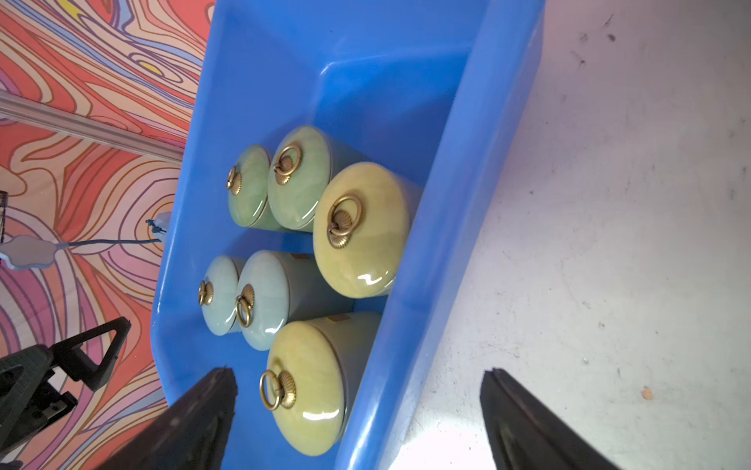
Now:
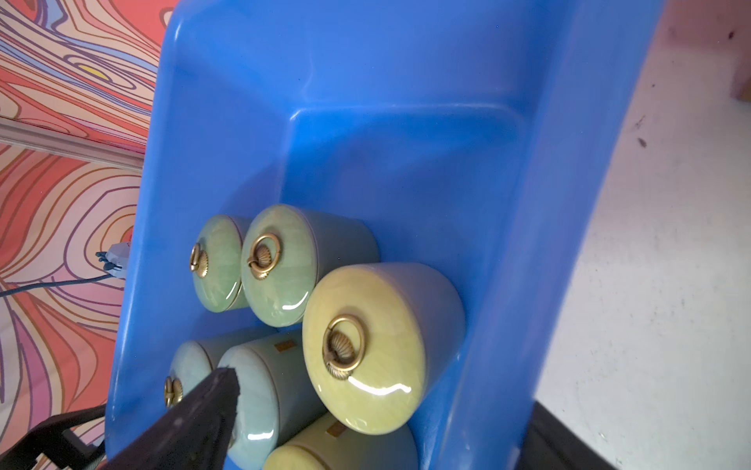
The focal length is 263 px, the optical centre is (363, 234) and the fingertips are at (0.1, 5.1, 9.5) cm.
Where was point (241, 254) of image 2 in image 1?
[267, 168]
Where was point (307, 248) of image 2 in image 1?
[323, 155]
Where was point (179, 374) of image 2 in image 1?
[212, 279]
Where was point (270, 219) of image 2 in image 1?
[294, 136]
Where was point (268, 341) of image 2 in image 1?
[286, 252]
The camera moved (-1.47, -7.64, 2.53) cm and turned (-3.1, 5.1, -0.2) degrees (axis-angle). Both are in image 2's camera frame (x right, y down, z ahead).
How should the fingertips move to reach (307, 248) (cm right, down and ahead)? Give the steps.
In image 1: (323, 155)
Lens distortion: small
Without the rotation = (323, 155) rotated by (3.1, -5.1, 0.2) degrees = (298, 137)
Disparity in y = 137 - 248 = -111 px
Pixels from centre = 137 - 234 = -97 px
Depth = (focal length * move down - pixels from centre * move ahead) / disparity = (263 * (-7.64) - (-97) * 2.53) / (-111) = (-2009.32 - (-245.41)) / (-111) = -1763.91 / (-111) = 15.9 cm
Right of the camera = (x - centre x) * depth / focal length = (307 - 363) * 15.9 / 263 = -3.4 cm
Down from the camera = (y - centre y) * depth / focal length = (248 - 234) * 15.9 / 263 = 0.8 cm
From the fingertips = (right, down, depth) - fingertips = (-3.4, 0.8, 15.9) - (0.1, 5.1, 9.5) = (-3.5, -4.3, 6.4) cm
If I closed now, would that point be between the fingertips? no
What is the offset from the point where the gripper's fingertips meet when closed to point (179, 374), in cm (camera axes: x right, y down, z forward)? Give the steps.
In image 1: (212, 279)
Lens distortion: small
Without the rotation = (212, 279) rotated by (3.1, -5.1, 0.2) degrees = (180, 266)
Disparity in y = 266 - 374 = -108 px
Pixels from centre = 266 - 234 = 32 px
Depth = (focal length * move down - pixels from centre * move ahead) / disparity = (263 * (-7.64) - 32 * 2.53) / (-108) = (-2009.32 - 80.96) / (-108) = -2090.28 / (-108) = 19.4 cm
Right of the camera ≈ -13.5 cm
Down from the camera ≈ 9.6 cm
From the fingertips = (right, down, depth) - fingertips = (-13.5, 9.6, 19.4) - (0.1, 5.1, 9.5) = (-13.6, 4.5, 9.9) cm
If I closed now, would that point be between the fingertips? no
